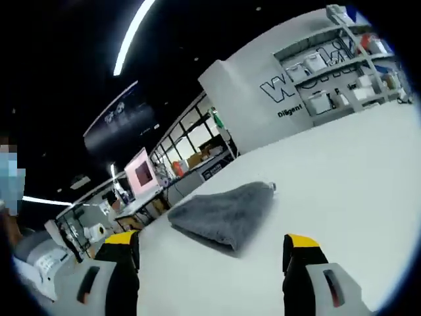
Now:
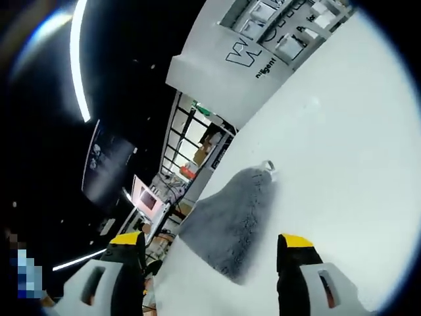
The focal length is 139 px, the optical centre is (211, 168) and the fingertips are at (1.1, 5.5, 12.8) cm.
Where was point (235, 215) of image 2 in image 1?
[234, 214]
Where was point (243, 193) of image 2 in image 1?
[247, 199]
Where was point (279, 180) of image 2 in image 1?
[278, 199]
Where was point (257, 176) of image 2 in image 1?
[266, 189]
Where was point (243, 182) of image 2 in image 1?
[253, 189]
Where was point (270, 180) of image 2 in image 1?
[271, 197]
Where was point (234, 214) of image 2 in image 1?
[234, 212]
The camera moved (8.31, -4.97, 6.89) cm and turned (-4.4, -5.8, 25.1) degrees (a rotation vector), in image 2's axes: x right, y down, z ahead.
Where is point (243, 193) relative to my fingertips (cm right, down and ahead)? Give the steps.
Match in image 1: (247, 199)
Lens distortion: too large to triangulate
Depth by eye ~ 21.6 cm
Right of the camera ~ 5.0 cm
Down from the camera ~ 4.1 cm
From the fingertips = (right, down, depth) - fingertips = (5.0, 4.1, 21.6) - (1.1, 5.5, 12.8) = (3.9, -1.4, 8.8) cm
Between the fingers? no
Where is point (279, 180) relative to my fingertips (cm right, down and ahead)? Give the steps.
Match in image 1: (278, 199)
Lens distortion: small
Without the rotation = (278, 199) rotated by (4.4, 5.8, -25.1) degrees = (300, 154)
Shift in y = 154 - 180 = -26 px
Pixels from centre = 154 - 168 = -14 px
Depth = (focal length * move down - pixels from centre * move ahead) / shift = (139 * (-4.97) - (-14) * 6.89) / (-26) = (-690.83 - (-96.46)) / (-26) = -594.37 / (-26) = 22.9 cm
Right of the camera ~ 12.2 cm
Down from the camera ~ 2.2 cm
From the fingertips = (right, down, depth) - fingertips = (12.2, 2.2, 22.9) - (1.1, 5.5, 12.8) = (11.1, -3.3, 10.1) cm
Between the fingers? no
